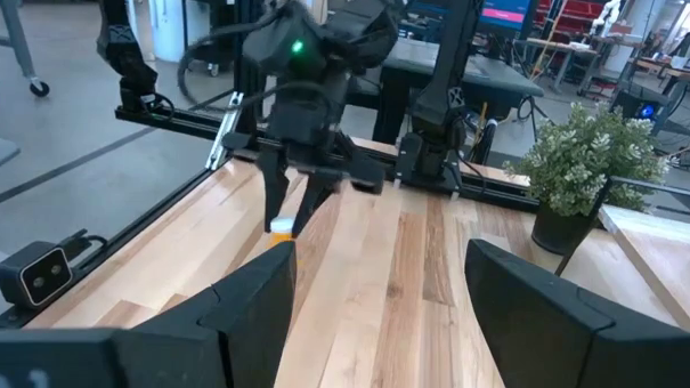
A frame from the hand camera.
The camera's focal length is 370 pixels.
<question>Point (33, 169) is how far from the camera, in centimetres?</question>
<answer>200.4 cm</answer>
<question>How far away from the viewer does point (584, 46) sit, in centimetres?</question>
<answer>450.7 cm</answer>
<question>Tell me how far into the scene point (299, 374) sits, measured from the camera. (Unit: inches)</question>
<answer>13.1 in</answer>
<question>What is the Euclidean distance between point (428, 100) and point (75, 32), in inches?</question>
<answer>214.0 in</answer>
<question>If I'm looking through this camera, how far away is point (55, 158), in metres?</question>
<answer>2.138 m</answer>
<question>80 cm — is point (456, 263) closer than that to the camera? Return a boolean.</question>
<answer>true</answer>
